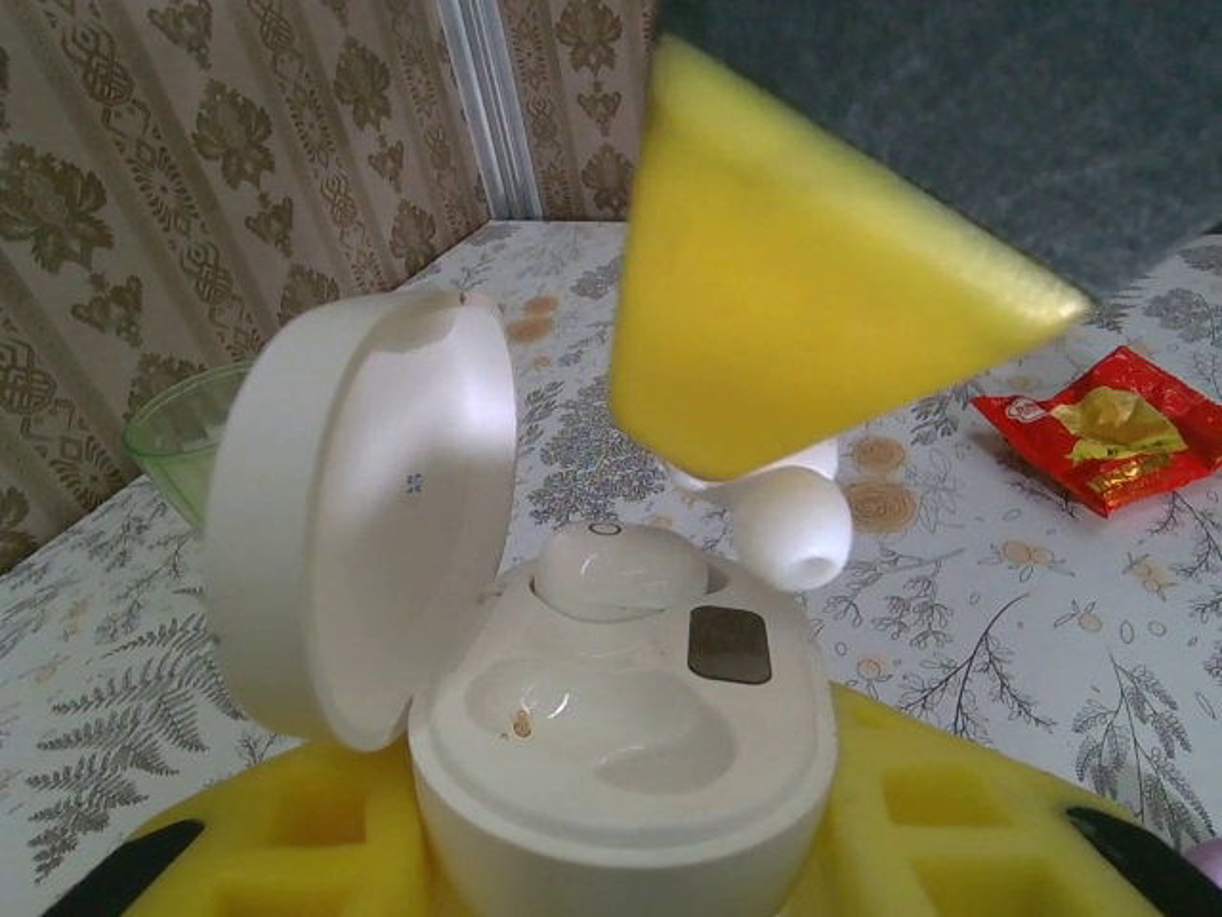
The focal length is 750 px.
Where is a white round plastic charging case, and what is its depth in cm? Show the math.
Pixel: (363, 495)
Endpoints: (312, 738), (401, 293)
Apparent span = √((401 - 312)² + (738 - 293)²) = 454 px
Actual span ≈ 3.9 cm
Depth = focal length · actual span / apparent span = 750 · 3.9 / 454 = 6.4 cm
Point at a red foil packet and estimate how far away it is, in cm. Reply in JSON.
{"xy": [1127, 434], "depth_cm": 35.0}
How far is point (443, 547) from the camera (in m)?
0.089
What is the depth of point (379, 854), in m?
0.058
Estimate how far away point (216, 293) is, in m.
0.536
